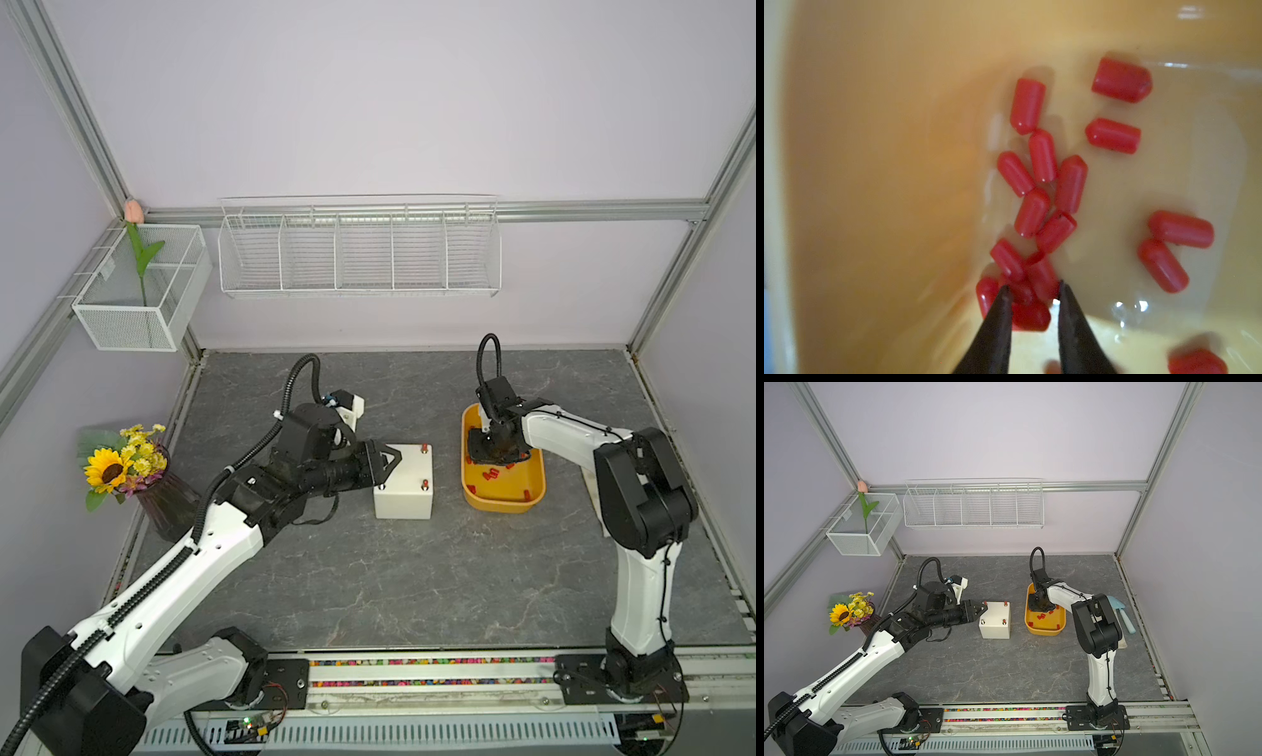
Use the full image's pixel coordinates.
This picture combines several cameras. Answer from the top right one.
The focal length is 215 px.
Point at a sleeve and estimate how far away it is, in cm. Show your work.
Position in the image: (1030, 316)
Edges: (1031, 303), (1031, 331)
Size in pixels = 331 − 303 = 28 px
Physical size ≈ 1.2 cm
Distance from the camera = focal length × physical size ÷ size in pixels = 215 × 1.2 ÷ 28 = 9.2 cm
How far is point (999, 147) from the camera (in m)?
0.088
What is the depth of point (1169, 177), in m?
0.079
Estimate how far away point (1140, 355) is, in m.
0.093
